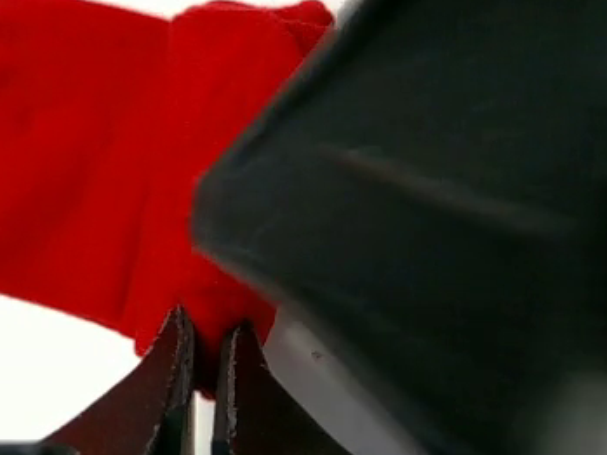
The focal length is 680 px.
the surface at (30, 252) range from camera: 17 centimetres
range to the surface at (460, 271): 8 centimetres
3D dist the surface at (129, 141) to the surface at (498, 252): 12 centimetres
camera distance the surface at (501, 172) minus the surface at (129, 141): -9 centimetres
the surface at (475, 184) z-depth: 8 centimetres
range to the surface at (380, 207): 9 centimetres
